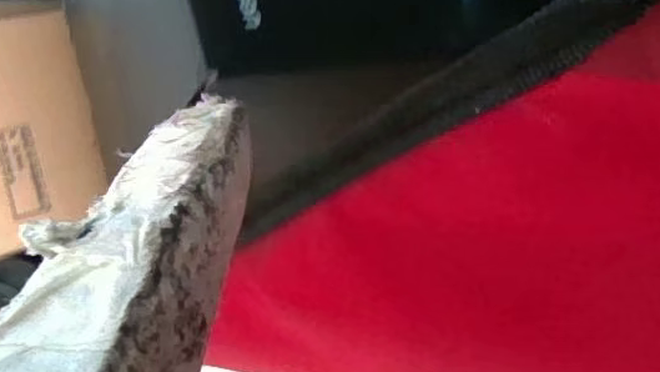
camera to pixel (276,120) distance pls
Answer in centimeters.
41.4 centimetres
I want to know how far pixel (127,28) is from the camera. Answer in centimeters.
47.9 centimetres
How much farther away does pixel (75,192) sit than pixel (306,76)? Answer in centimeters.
22.4 centimetres
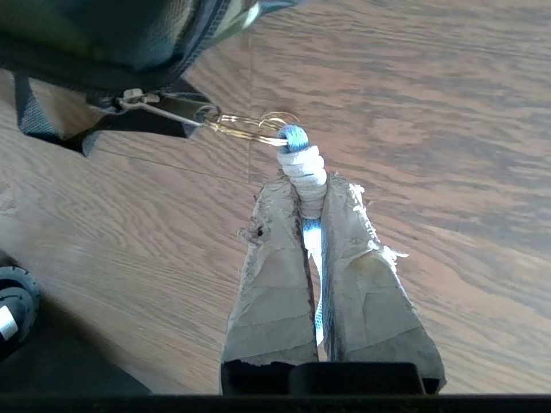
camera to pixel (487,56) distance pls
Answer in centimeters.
22.8 centimetres
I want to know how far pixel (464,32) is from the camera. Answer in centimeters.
22.5 centimetres
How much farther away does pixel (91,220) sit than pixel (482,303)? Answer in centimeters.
11.1 centimetres
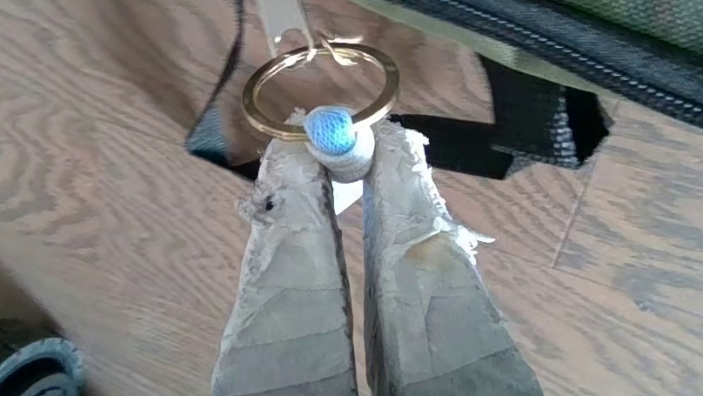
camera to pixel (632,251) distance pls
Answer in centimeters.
29.3 centimetres
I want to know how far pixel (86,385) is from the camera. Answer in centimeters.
51.0 centimetres
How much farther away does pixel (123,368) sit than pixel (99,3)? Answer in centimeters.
14.5 centimetres
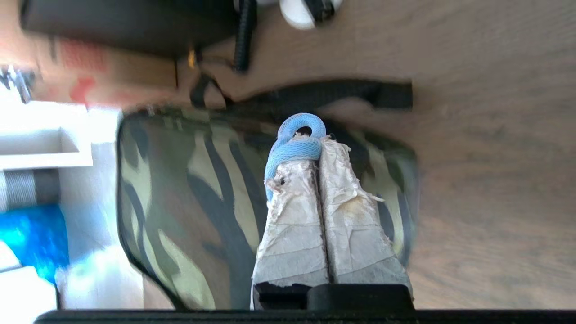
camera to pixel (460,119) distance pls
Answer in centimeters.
27.1 centimetres
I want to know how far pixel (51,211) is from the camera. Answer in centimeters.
172.3 centimetres
